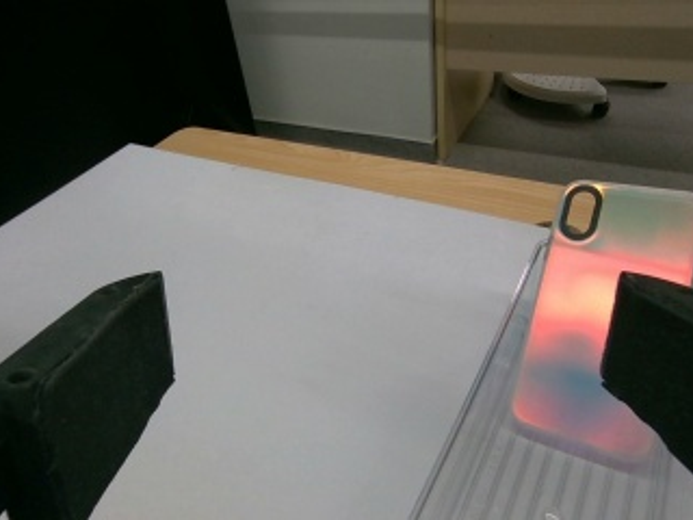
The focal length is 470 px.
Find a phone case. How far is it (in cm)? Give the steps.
Position in the image: (642, 232)
Edges: (574, 451), (640, 188)
Apparent span = √((640 − 574)² + (451 − 188)²) = 271 px
Physical span ≈ 14.8 cm
Distance from the camera = focal length × physical span ÷ apparent span = 470 × 14.8 ÷ 271 = 25.7 cm
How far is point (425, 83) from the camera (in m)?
1.457
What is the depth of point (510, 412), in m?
0.280
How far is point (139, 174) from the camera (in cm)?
57.2
